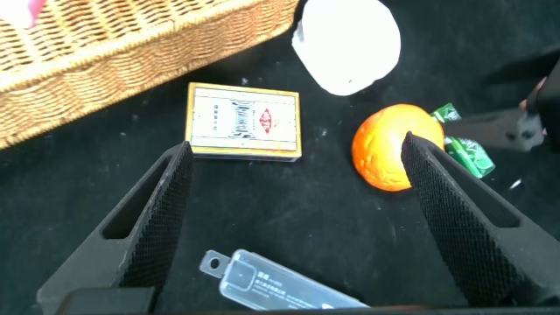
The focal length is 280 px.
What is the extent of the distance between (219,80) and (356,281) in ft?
0.707

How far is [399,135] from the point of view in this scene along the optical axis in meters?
0.212

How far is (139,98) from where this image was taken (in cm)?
24.3

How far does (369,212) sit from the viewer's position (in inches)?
10.22

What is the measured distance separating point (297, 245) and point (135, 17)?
0.248m

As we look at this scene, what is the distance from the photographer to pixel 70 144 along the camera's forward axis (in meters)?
0.221

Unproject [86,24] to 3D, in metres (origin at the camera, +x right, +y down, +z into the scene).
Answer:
(-0.163, -0.114, 0.241)

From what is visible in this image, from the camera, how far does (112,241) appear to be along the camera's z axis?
2.70 inches

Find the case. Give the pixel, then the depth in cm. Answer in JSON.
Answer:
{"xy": [280, 284], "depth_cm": 21.5}

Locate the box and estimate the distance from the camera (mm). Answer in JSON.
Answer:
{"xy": [243, 122], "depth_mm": 239}

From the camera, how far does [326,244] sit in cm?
24.3

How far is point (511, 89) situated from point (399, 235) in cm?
25.0

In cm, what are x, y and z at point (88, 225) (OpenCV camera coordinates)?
(-13.9, 5.1, 20.9)

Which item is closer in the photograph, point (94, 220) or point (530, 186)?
point (94, 220)

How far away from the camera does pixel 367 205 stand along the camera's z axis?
26.1 cm

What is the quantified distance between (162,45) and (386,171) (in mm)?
194

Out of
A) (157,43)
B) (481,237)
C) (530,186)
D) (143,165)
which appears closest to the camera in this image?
(481,237)

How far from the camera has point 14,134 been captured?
20.1 cm
